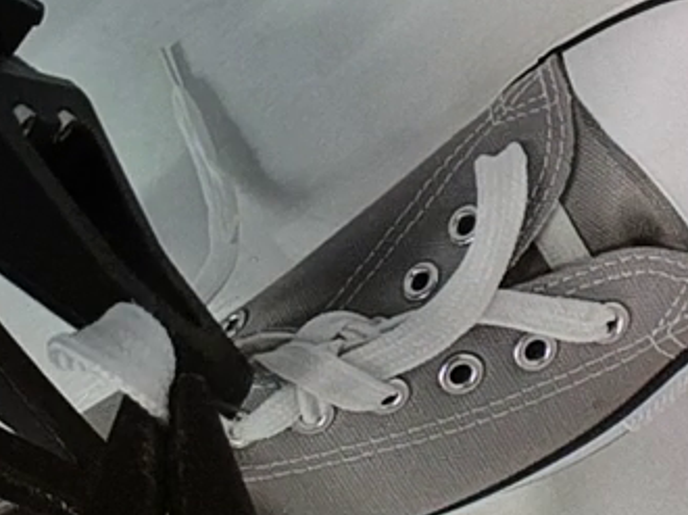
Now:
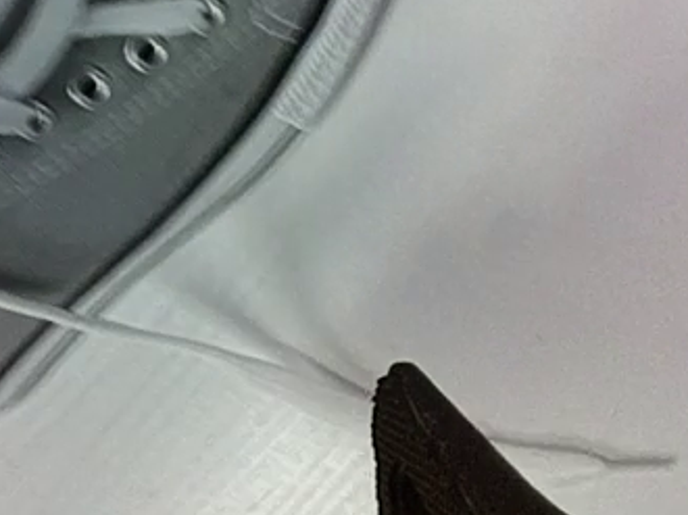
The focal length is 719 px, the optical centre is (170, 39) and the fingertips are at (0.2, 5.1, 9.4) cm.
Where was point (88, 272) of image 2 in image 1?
out of view
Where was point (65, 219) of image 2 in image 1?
[376, 490]
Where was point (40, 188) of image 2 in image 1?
[363, 458]
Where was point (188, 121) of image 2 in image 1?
[543, 422]
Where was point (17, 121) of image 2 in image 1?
[373, 401]
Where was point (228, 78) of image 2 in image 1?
[600, 386]
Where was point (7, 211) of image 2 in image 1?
[318, 472]
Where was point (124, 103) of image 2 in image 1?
[488, 395]
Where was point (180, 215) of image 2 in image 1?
[484, 495]
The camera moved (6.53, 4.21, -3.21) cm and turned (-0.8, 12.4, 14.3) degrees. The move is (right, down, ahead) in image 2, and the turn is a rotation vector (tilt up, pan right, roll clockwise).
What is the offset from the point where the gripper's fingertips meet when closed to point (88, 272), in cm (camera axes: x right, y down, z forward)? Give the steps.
Same point in image 1: out of view, so can't triangulate
Depth ≈ 18.4 cm
Right of the camera ≈ -2.2 cm
Down from the camera ≈ 6.2 cm
Offset = (right, down, depth) − fingertips = (-2.2, 6.2, 18.4) − (0.2, 5.1, 9.4) = (-2.4, 1.1, 9.0) cm
Between the fingers? no
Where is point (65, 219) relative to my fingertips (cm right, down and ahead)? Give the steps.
Same point in image 1: (376, 490)
Lens distortion: too large to triangulate
Depth ≈ 17.4 cm
Right of the camera ≈ -2.6 cm
Down from the camera ≈ 4.5 cm
Offset = (right, down, depth) − fingertips = (-2.6, 4.5, 17.4) − (0.2, 5.1, 9.4) = (-2.8, -0.6, 8.0) cm
Between the fingers? no
